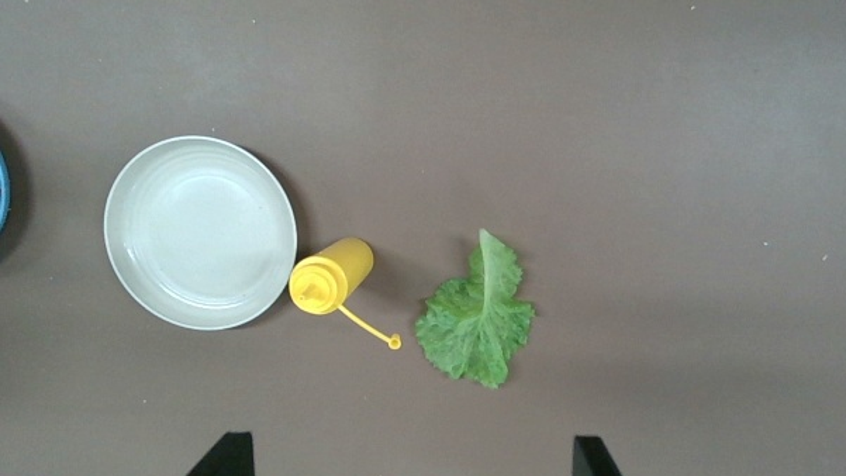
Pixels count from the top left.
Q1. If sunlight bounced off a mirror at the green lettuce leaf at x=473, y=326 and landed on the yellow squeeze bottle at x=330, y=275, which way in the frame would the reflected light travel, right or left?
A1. Left

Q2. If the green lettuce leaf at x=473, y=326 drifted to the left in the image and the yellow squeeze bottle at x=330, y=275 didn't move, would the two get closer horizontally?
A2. Yes

